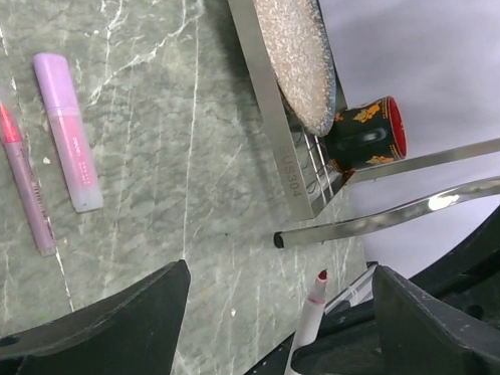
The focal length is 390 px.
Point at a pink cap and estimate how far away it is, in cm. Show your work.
Location: (50, 66)
Edge pixels: (48, 53), (61, 108)
Span in the image = sqrt((61 - 48)^2 + (108 - 53)^2) = 57 px
Physical span: about 4.0 cm
Depth = focal length * physical span / span in the image = 390 * 4.0 / 57 = 27.4 cm
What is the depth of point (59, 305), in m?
0.29
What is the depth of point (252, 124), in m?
0.52
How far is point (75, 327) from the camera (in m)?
0.09
